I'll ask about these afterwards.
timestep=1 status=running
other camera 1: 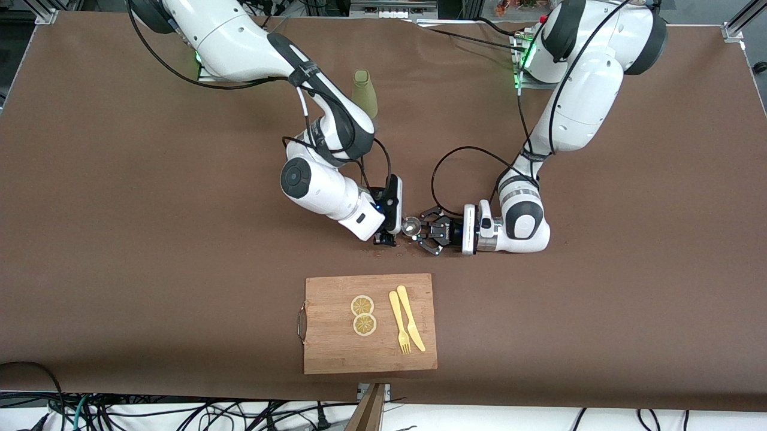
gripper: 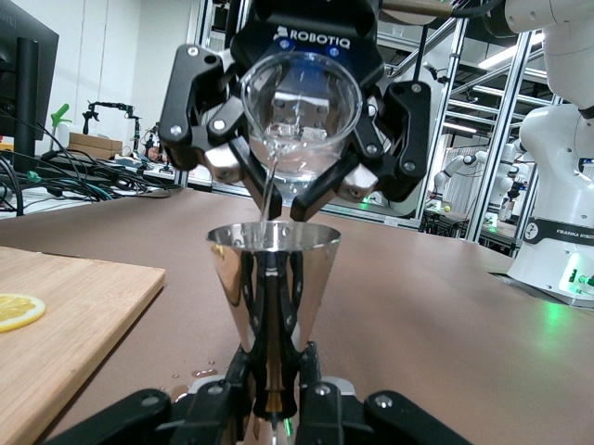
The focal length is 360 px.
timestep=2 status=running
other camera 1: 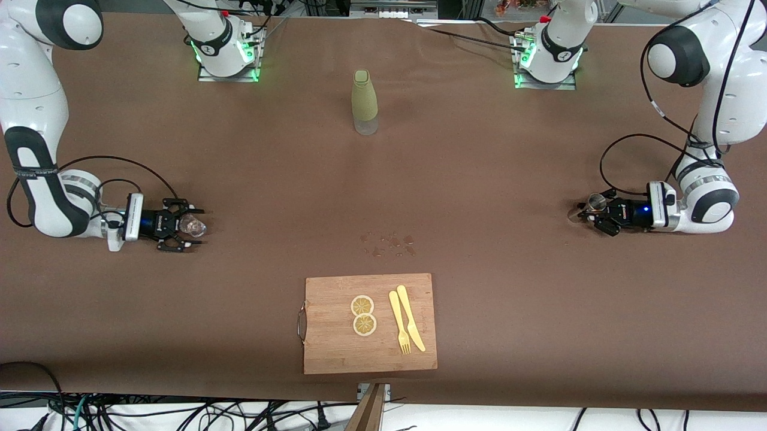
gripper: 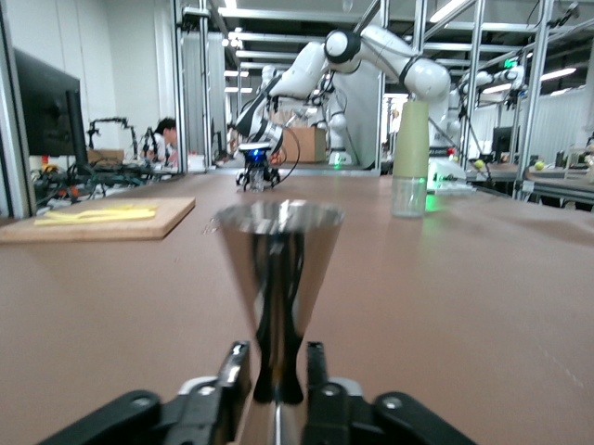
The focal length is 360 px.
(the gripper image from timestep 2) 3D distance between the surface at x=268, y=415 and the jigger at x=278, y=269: 5.9 centimetres.
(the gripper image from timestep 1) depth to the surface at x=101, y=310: 28.3 centimetres.
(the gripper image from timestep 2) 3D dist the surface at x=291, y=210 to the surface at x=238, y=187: 114.3 centimetres.
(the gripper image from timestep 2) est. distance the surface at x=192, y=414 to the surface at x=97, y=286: 31.3 centimetres.
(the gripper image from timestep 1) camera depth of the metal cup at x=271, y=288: 10.7 centimetres.
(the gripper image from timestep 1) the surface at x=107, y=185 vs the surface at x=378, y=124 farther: The surface at x=107, y=185.
